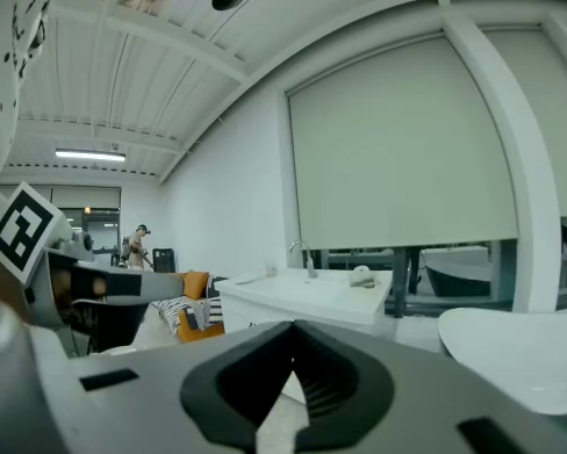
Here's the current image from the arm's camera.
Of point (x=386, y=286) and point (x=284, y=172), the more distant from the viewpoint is point (x=284, y=172).
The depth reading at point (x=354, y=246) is 46 inches.
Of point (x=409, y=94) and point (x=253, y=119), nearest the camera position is point (x=409, y=94).
